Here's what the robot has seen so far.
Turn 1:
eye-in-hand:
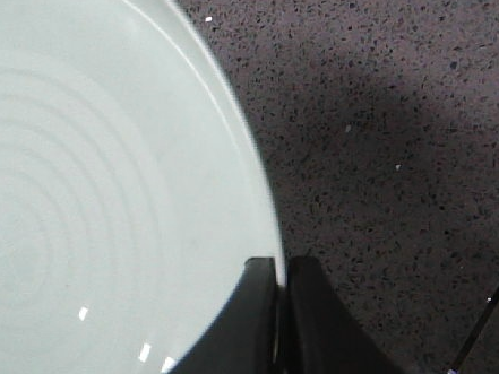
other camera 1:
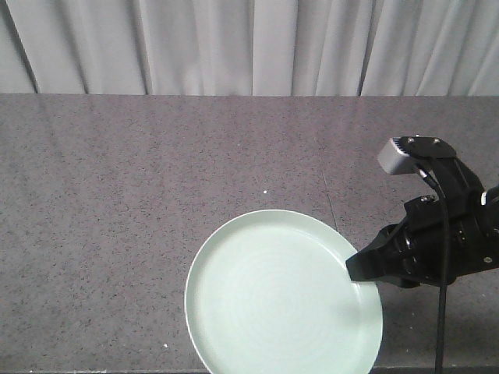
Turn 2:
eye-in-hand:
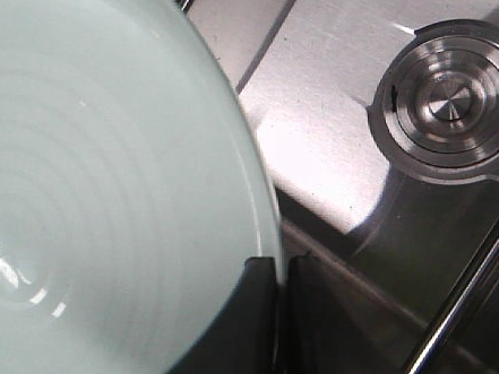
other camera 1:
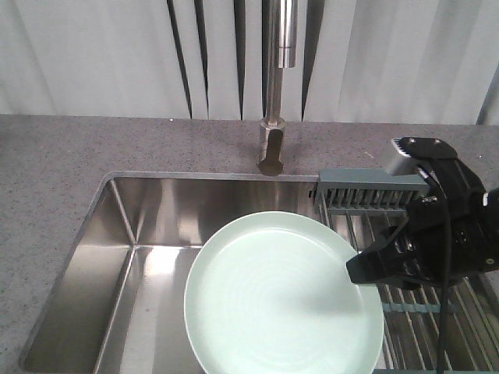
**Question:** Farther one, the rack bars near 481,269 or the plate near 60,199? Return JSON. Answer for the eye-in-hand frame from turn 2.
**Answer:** {"answer": "rack bars"}

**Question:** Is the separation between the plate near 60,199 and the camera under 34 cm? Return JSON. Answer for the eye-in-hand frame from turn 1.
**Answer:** {"answer": true}

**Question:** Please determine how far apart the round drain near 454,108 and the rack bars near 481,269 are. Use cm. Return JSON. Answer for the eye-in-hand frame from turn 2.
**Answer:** {"answer_cm": 13.0}

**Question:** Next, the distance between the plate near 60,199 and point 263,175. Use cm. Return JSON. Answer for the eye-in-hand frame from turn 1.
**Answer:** {"answer_cm": 5.7}

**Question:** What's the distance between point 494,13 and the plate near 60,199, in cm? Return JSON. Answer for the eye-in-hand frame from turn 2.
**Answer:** {"answer_cm": 39.8}

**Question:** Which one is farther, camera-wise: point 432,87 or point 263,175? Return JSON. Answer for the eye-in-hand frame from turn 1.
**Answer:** {"answer": "point 432,87"}

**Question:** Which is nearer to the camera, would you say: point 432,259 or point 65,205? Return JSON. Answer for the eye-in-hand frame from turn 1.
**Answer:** {"answer": "point 65,205"}

